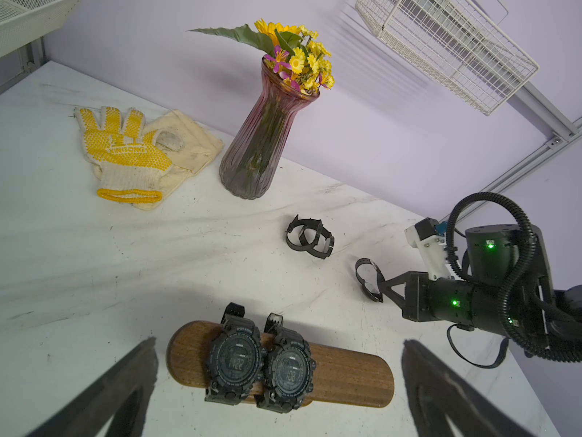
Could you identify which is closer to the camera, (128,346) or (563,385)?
(128,346)

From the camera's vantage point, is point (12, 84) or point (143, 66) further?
point (143, 66)

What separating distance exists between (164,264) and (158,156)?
0.165 m

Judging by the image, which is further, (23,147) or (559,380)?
(559,380)

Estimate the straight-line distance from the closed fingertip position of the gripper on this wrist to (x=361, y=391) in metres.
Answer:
0.236

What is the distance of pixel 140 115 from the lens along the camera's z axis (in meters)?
0.448

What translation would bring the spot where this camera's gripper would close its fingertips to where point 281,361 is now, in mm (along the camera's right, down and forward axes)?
(-6, 76, 136)

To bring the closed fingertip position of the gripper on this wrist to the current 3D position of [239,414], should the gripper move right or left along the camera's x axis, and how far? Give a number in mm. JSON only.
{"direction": "left", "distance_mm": 55}

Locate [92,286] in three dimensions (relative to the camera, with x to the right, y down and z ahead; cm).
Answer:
(-22.5, 7.2, 27.0)

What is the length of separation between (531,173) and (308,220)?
732mm

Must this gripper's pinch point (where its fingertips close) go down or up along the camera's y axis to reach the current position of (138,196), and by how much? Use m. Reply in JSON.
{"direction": "up", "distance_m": 0.078}

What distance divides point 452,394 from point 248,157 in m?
0.398

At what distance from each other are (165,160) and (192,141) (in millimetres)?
116

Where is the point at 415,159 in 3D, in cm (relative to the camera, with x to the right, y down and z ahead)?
(35.3, -15.7, 71.0)

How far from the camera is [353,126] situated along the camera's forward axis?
24.31 inches

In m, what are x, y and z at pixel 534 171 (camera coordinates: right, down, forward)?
(0.706, -0.127, 0.735)

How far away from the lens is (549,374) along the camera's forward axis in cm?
60.4

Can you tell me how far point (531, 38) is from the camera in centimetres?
51.3

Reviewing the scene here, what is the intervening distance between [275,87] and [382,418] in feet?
1.513

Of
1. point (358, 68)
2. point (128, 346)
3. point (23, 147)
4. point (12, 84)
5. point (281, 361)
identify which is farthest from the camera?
point (358, 68)

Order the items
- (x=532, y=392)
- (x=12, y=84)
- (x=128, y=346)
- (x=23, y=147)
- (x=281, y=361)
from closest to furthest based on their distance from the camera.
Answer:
(x=281, y=361) < (x=128, y=346) < (x=23, y=147) < (x=12, y=84) < (x=532, y=392)

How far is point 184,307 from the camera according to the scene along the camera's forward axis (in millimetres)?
307

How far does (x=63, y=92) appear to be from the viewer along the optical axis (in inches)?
15.91

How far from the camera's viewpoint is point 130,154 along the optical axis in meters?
0.366

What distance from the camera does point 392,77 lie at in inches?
21.69

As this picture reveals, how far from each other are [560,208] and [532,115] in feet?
0.798

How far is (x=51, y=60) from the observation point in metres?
0.432
